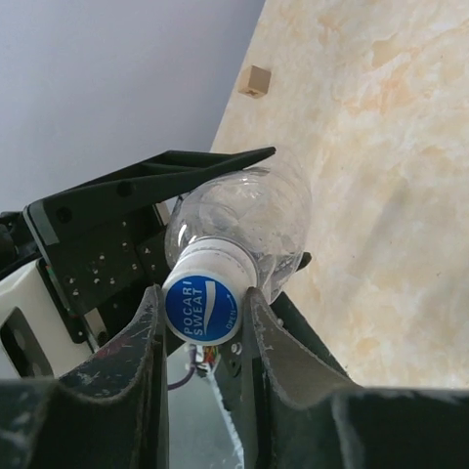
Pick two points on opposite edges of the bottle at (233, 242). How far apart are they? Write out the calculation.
True span ≈ 6.3 cm
Endpoints: (189, 193), (279, 294)
Span in pixels = √((279 - 189)² + (294 - 193)²) = 135 px
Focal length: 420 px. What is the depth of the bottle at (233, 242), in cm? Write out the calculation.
Distance from the camera = focal length · true span / span in pixels = 420 · 6.3 / 135 = 19.6 cm
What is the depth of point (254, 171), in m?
0.21
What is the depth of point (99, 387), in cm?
6.9
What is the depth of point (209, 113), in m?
0.75
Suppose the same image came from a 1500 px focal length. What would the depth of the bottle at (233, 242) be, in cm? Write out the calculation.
Distance from the camera = focal length · true span / span in pixels = 1500 · 6.3 / 135 = 70.0 cm
